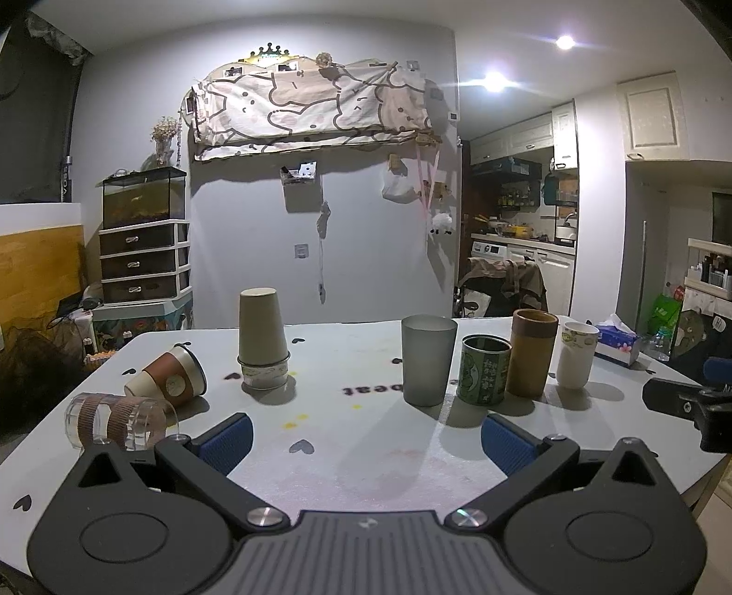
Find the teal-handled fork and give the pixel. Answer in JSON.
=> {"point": null}
Give the pixel coordinates of a small patterned cup. Answer in JSON.
=> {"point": [265, 374]}
Give me the range from the camera to the brown-and-cream paper coffee cup. [millimetres] Answer in JSON.
=> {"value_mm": 385}
I'd like the distance from the camera to the white table located at column 368, row 466. [millimetres] Answer in JSON.
=> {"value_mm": 322}
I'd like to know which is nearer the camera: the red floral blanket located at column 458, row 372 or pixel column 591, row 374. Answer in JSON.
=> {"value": null}
Which is nearest the camera out of the ribbed brown sleeve located at column 118, row 419 and pixel column 471, row 269? Answer in JSON.
=> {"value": "ribbed brown sleeve located at column 118, row 419"}
